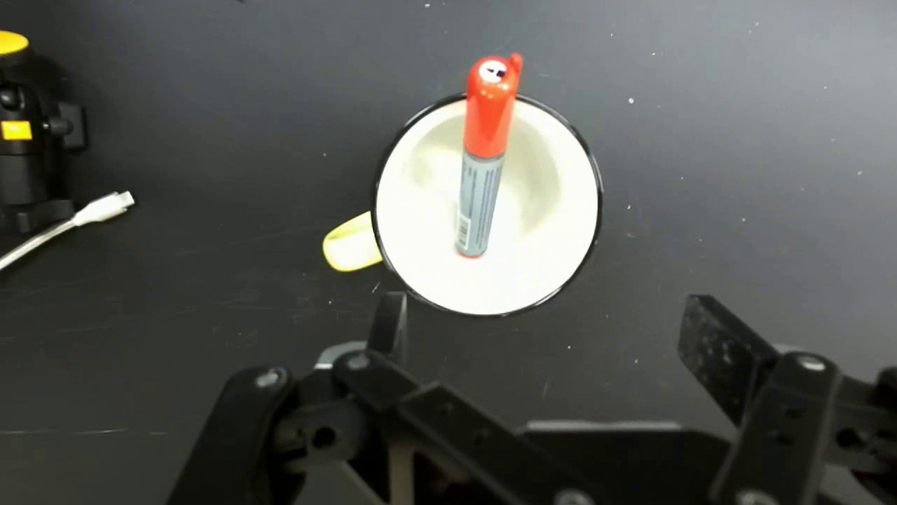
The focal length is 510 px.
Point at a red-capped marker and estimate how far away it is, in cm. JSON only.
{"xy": [493, 81], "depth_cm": 17.4}
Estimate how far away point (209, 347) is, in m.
0.321
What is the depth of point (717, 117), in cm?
29.0
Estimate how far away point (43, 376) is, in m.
0.322
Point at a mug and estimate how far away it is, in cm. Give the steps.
Position in the image: (500, 283)
Endpoints: (387, 149), (571, 279)
Size in the image = √((571 − 387)² + (279 − 149)²) = 225 px
Physical size ≈ 9.2 cm
Distance from the camera = focal length × physical size ÷ size in the image = 510 × 9.2 ÷ 225 = 20.9 cm
